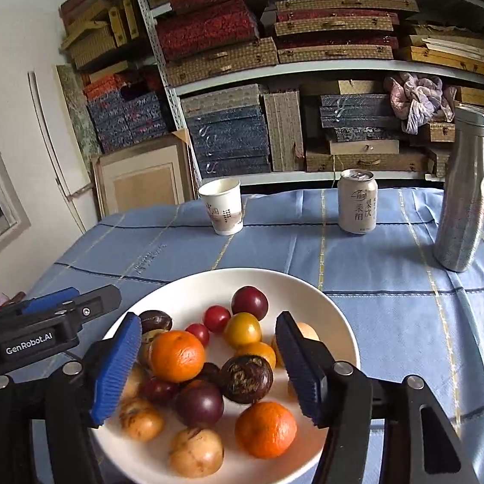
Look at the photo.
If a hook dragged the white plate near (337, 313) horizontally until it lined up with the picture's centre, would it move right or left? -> Left.
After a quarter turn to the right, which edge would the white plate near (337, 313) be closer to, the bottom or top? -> Bottom.
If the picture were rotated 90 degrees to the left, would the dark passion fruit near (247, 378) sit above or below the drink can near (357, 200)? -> Below.
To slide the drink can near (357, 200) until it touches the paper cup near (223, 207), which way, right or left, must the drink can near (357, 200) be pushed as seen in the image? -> Left.
